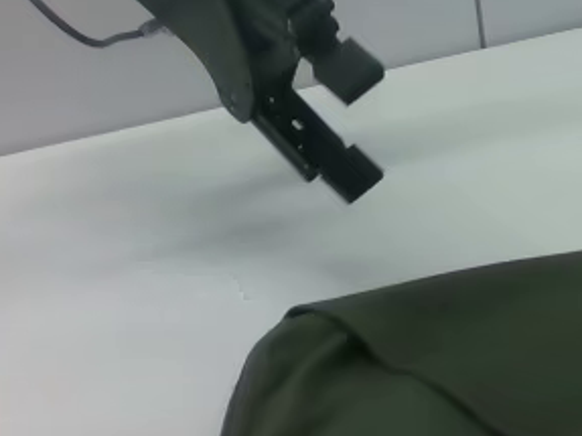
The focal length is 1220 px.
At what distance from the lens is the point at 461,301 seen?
0.483 meters

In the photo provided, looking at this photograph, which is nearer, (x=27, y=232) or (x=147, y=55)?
(x=27, y=232)

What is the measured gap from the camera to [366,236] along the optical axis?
59.5cm

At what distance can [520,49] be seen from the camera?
81.6 centimetres

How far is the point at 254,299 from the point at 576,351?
16.6 cm

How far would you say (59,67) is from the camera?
79.4cm

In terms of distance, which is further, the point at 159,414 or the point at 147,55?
the point at 147,55

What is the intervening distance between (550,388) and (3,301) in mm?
288

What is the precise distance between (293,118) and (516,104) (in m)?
0.236

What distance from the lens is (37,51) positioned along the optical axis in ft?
2.583

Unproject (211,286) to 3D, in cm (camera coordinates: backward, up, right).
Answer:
(-57.6, -3.2, -3.6)

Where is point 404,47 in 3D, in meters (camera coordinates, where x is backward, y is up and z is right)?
(-0.829, 0.116, 0.077)

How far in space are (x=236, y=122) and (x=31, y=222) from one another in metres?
0.154

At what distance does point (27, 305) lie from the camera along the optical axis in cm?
59.4

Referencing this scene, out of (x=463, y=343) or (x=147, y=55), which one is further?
(x=147, y=55)

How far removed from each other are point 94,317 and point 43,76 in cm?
27.1

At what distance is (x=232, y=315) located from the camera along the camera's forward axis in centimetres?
54.7

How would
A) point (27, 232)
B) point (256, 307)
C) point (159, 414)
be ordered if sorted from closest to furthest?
point (159, 414)
point (256, 307)
point (27, 232)

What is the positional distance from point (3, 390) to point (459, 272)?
0.194 metres

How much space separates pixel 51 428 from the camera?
48.8 centimetres

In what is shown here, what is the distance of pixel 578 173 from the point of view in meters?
0.615

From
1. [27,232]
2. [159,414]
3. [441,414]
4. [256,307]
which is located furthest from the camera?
[27,232]

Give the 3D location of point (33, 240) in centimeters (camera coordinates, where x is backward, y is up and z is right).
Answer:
(-66.5, -1.1, -13.5)
